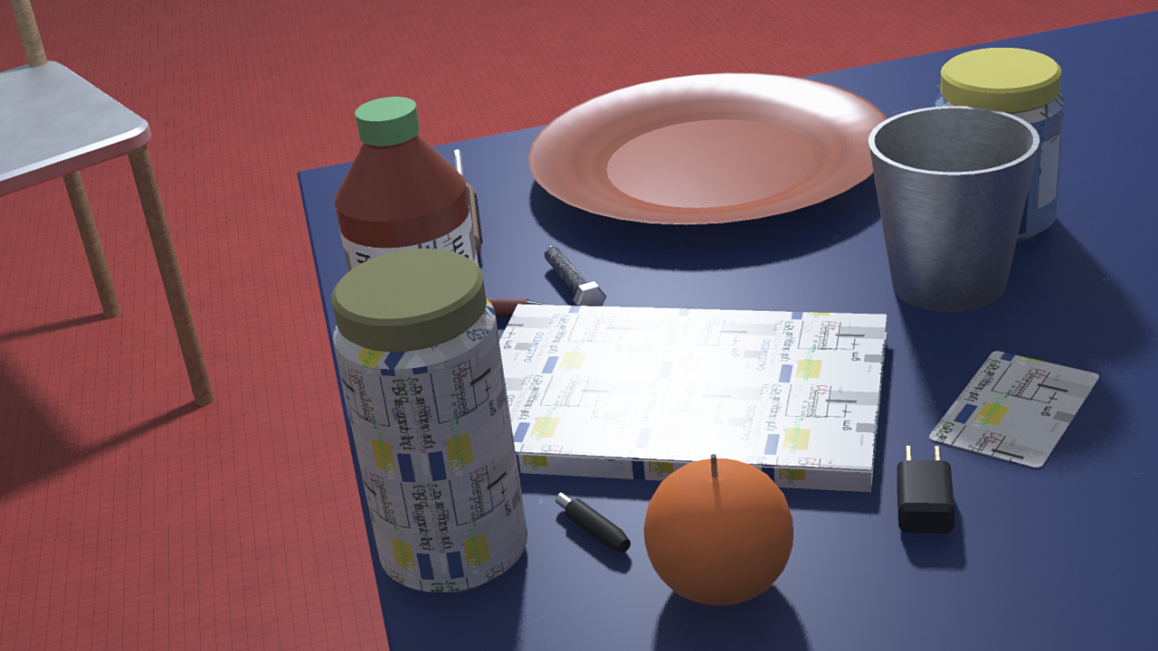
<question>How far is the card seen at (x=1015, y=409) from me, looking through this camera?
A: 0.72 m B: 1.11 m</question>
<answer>A</answer>
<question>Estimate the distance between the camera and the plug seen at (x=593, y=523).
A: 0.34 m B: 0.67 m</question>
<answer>B</answer>
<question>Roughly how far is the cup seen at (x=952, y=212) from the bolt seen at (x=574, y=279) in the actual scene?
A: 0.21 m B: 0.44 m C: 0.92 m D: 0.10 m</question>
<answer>A</answer>
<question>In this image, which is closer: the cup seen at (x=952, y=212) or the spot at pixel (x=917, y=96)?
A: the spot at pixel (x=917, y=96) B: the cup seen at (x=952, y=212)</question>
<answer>B</answer>
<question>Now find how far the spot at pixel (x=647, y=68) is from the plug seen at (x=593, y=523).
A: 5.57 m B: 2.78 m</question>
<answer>B</answer>
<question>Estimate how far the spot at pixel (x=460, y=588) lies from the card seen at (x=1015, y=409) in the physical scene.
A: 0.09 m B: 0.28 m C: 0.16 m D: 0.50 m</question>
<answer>B</answer>
